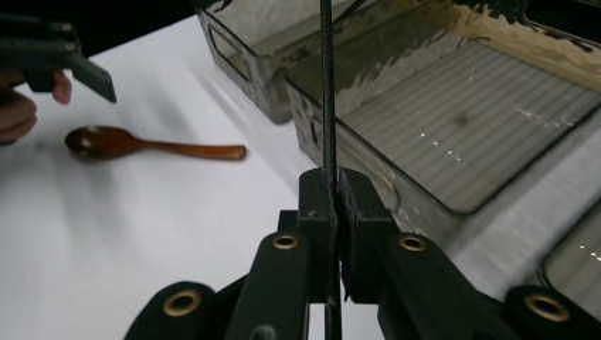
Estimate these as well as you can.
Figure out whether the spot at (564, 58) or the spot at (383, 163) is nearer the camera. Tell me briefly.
The spot at (383, 163), it seems.

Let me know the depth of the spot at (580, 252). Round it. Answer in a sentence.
I'd estimate 19 centimeters.

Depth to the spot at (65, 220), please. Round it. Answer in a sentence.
I'd say 26 centimeters.

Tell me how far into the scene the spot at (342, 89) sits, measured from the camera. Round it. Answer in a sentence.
I'd estimate 27 centimeters.

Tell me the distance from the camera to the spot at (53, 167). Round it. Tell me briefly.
About 31 centimeters.

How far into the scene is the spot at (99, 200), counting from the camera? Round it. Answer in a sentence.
It's roughly 27 centimeters from the lens.

